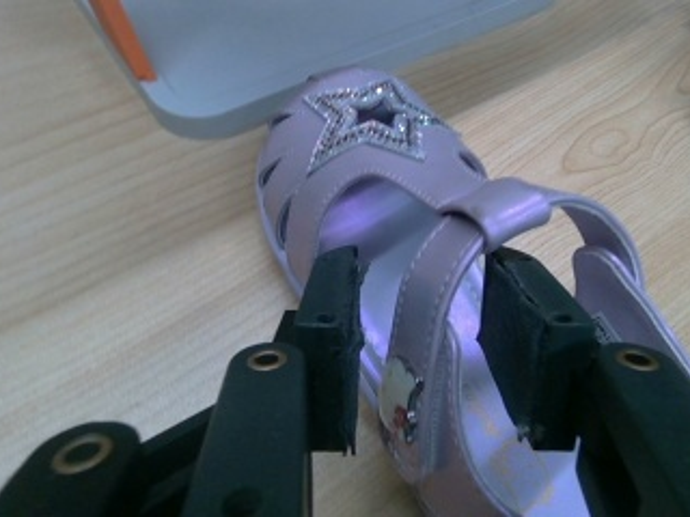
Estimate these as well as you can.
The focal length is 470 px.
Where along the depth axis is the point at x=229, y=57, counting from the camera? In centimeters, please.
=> It's 20.4 centimeters away.
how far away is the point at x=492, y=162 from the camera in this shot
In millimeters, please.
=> The point at x=492, y=162 sits about 196 millimeters away.
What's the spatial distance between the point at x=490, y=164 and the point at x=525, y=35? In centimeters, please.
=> Best guess: 10.0 centimeters.
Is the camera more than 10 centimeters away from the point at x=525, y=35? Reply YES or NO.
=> YES
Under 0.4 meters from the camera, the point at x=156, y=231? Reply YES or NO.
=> YES
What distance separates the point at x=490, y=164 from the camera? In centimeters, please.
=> Somewhere near 19.6 centimeters.
